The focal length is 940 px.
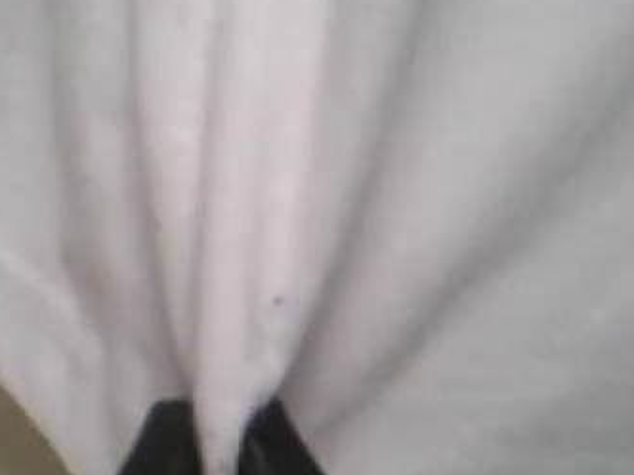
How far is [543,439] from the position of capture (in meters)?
0.16

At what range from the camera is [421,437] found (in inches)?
6.22

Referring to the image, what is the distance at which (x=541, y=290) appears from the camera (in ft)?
0.52

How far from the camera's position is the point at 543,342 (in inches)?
6.27

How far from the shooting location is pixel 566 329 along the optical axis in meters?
0.16

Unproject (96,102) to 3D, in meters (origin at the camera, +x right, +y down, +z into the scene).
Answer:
(-0.038, -0.024, 0.160)

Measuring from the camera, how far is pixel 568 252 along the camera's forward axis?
16.0 cm

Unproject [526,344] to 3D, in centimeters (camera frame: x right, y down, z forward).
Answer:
(3.4, 1.7, 15.9)

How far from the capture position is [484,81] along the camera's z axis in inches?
6.14

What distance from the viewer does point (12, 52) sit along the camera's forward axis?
16.8 cm

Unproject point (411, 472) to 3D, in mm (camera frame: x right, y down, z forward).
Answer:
(15, 38, 158)

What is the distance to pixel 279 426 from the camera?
10.7 cm

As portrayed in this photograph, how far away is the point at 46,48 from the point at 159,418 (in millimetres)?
85
